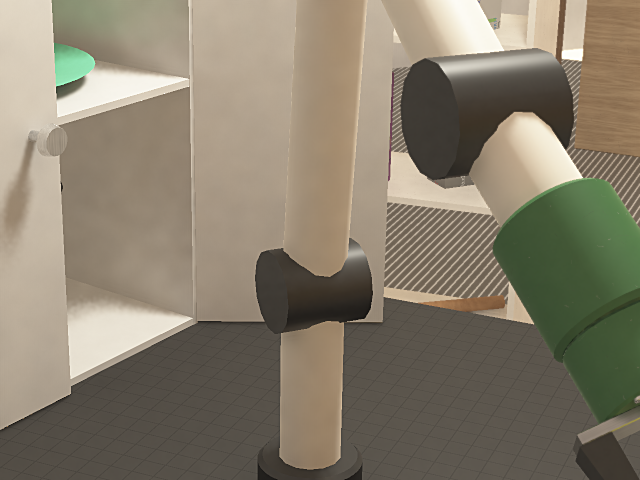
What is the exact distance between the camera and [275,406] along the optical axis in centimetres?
124.3

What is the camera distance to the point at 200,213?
136.7cm

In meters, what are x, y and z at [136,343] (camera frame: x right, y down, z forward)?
(-0.178, 0.101, 1.345)

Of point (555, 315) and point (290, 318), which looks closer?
point (555, 315)

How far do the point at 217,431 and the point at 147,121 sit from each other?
338 millimetres

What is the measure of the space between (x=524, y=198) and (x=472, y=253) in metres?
2.94

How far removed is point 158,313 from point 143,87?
0.829 feet

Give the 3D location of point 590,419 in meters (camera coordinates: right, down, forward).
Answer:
(0.241, 0.160, 1.231)

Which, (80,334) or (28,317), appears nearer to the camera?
(28,317)

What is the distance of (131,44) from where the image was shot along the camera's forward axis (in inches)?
53.04

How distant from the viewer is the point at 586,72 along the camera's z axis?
4415mm

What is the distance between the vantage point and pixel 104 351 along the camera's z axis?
132.7cm

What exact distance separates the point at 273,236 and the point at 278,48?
19.0 cm

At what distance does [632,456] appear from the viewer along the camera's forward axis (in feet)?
3.84

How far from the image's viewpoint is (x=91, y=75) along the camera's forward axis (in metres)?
1.32

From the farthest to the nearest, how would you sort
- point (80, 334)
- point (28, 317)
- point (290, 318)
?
point (80, 334) → point (28, 317) → point (290, 318)

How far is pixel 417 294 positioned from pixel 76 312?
4.200ft

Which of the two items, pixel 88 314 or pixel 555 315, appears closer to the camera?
pixel 555 315

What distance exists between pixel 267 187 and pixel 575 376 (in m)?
0.73

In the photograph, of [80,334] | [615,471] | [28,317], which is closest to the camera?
[615,471]

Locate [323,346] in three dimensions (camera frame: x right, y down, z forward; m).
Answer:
(0.003, 0.080, 1.036)

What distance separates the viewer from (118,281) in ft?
4.77

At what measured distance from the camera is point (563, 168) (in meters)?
0.69
